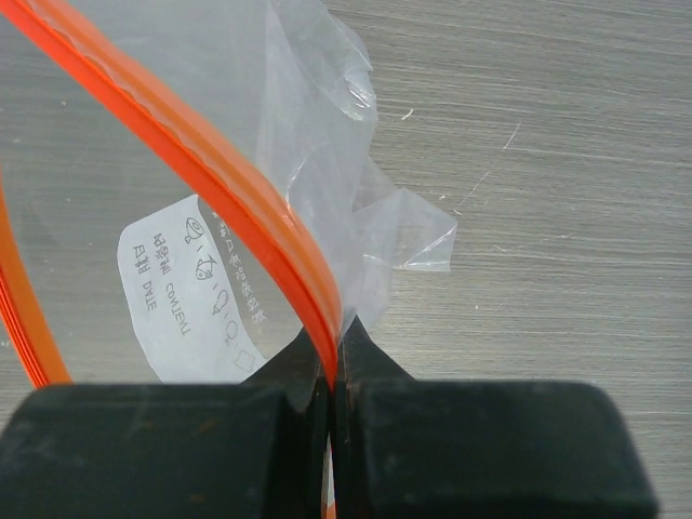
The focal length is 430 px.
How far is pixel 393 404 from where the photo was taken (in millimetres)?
33

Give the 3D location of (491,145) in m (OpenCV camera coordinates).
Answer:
(0.127, -0.100, 0.354)

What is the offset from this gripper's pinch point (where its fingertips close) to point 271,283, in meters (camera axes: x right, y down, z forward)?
(-0.051, -0.003, 0.182)

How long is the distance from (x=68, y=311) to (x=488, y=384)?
34.9 centimetres

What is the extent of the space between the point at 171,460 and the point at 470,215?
13.75 inches

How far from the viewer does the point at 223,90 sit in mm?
324

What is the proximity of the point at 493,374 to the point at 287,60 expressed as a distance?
1.009ft

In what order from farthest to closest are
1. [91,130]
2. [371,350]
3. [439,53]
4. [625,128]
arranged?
[625,128]
[439,53]
[91,130]
[371,350]

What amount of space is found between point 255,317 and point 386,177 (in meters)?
0.15

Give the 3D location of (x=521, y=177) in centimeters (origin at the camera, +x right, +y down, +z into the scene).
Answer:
(15.4, -7.4, 35.9)

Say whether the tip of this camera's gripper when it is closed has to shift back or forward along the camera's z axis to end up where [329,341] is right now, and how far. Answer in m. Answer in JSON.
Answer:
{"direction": "back", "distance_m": 0.044}

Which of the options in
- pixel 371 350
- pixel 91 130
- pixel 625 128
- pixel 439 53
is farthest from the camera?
pixel 625 128

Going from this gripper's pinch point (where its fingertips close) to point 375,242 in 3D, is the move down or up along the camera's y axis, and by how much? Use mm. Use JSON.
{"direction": "up", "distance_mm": 35}

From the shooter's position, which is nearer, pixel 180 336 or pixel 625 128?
pixel 180 336

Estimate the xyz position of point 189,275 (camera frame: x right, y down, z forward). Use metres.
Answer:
(-0.115, 0.008, 0.325)

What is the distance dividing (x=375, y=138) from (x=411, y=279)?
0.12 m

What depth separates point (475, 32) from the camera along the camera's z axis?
1.144 feet

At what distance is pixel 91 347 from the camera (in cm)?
31.3

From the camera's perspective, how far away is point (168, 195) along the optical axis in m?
0.32

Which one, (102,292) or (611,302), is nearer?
(102,292)

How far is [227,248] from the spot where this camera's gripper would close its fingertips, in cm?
19.6

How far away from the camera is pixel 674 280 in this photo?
384 mm

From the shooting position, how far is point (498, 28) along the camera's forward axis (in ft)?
1.15

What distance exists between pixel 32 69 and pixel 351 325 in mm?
328

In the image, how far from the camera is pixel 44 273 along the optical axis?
0.31 m

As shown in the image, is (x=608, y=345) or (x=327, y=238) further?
(x=608, y=345)

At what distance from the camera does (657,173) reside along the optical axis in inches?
14.89
